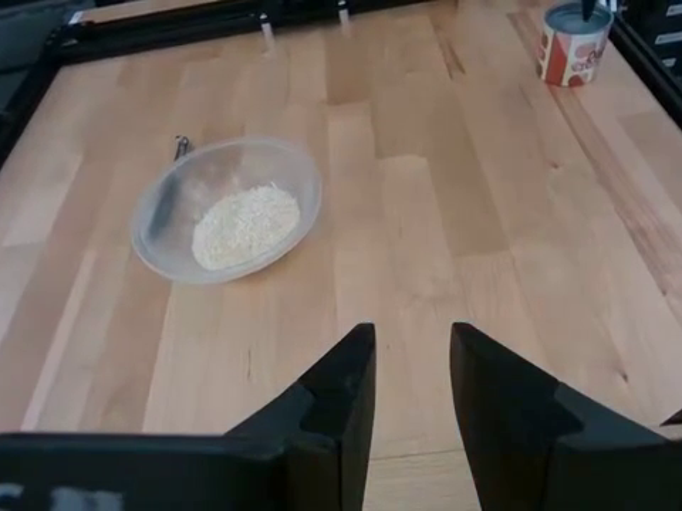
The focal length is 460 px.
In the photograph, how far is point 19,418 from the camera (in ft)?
1.142

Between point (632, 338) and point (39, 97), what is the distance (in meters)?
0.741

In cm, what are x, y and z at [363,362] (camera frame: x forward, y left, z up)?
(8.3, -0.4, -1.9)

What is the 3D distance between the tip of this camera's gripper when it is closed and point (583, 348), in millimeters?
245

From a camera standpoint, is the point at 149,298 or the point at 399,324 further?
the point at 149,298

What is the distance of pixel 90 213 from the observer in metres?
0.477

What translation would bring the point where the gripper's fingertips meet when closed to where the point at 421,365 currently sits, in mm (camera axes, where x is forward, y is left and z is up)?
(206, -39, -56)

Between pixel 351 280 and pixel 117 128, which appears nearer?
pixel 351 280

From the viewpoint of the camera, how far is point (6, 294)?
1.408 feet

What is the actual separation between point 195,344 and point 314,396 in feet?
1.030

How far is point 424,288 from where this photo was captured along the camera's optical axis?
0.352m

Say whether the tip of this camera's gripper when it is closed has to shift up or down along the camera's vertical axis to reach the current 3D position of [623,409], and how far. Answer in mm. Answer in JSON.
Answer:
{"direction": "down", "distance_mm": 75}

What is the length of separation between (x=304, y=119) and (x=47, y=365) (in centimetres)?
33.5

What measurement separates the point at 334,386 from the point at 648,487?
44mm

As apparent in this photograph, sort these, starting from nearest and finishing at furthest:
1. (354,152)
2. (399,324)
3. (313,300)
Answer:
1. (399,324)
2. (313,300)
3. (354,152)

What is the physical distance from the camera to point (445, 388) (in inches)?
11.89

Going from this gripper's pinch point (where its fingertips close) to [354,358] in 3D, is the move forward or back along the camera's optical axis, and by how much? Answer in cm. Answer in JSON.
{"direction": "back", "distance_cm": 2.5}

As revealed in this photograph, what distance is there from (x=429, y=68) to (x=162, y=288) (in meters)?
0.378

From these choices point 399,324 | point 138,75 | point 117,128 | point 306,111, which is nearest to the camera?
point 399,324

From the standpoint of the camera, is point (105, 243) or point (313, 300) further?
point (105, 243)

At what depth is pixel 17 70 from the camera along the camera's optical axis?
2830 millimetres

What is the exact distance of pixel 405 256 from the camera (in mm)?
374

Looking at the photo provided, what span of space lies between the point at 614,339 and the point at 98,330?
15.44 inches

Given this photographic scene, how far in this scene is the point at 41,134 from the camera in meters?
0.587

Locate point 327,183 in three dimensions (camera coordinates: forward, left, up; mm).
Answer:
(443, 12, 69)

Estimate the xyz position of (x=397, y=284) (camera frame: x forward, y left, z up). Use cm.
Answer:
(35.9, -4.5, -2.3)

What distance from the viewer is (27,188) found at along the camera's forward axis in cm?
52.3
